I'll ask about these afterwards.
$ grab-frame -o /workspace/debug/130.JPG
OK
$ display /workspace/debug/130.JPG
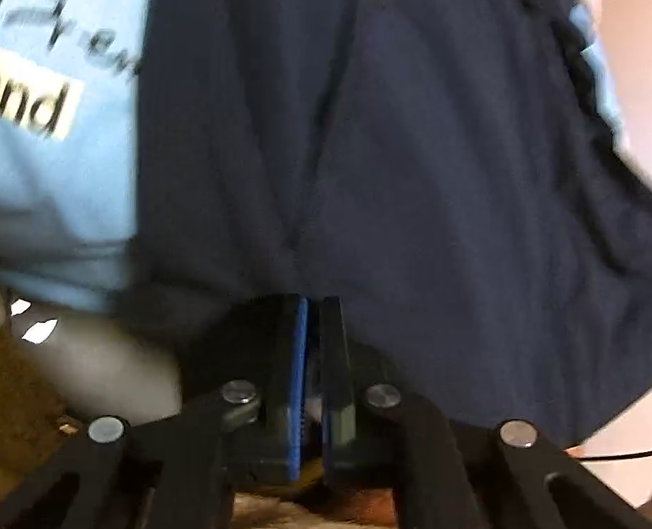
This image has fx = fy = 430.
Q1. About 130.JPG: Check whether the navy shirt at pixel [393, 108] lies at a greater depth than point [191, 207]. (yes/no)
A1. Yes

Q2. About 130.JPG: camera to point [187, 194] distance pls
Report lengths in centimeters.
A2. 10.7 centimeters.

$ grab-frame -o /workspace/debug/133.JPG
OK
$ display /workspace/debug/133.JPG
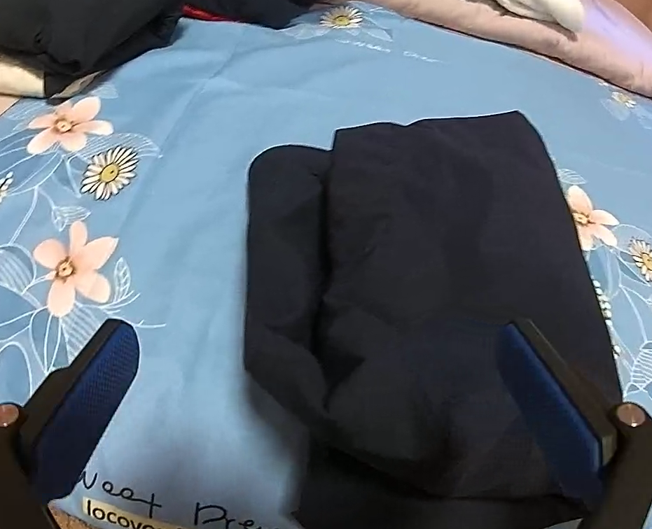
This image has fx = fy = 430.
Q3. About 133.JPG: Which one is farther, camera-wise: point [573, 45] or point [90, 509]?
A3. Point [573, 45] is farther.

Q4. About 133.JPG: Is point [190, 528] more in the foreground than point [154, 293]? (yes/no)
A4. Yes

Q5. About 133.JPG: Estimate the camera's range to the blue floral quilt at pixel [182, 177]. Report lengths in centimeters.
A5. 36.2 centimeters, roughly.

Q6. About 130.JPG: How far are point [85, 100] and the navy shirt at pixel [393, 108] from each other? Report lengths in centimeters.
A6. That's roughly 10.1 centimeters.

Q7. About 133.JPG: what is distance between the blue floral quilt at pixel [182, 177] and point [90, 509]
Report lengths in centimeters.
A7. Estimated: 28.1 centimeters.

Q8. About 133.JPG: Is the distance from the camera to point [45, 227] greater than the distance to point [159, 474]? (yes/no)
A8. Yes

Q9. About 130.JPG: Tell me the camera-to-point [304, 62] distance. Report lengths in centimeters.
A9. That's 12.2 centimeters.

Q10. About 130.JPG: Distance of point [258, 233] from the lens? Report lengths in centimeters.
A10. The camera is 11.5 centimeters from point [258, 233].

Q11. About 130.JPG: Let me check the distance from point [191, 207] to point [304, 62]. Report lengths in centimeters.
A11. Estimated: 5.7 centimeters.

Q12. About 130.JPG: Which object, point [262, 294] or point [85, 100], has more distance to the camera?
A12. I'd go with point [262, 294].

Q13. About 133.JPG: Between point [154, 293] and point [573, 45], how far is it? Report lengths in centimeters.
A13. Approximately 82.4 centimeters.

